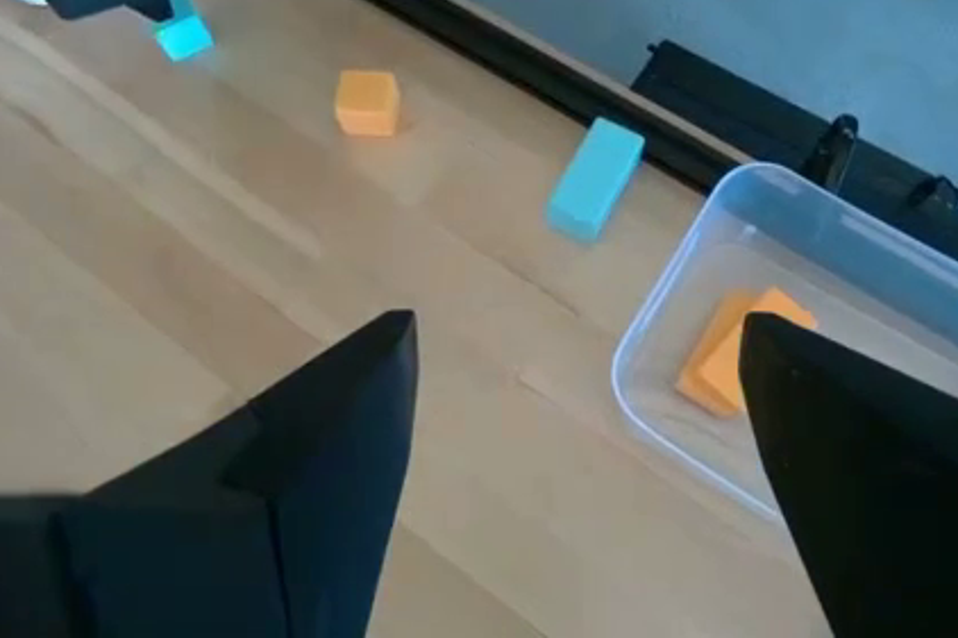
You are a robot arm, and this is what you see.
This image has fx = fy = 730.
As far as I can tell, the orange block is 36.9cm from the camera.
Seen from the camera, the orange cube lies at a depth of 43.6cm.
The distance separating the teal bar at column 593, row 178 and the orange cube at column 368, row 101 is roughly 14.1cm.
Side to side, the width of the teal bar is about 3.3cm.
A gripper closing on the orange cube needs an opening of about 3.8cm.
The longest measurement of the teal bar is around 6.9cm.
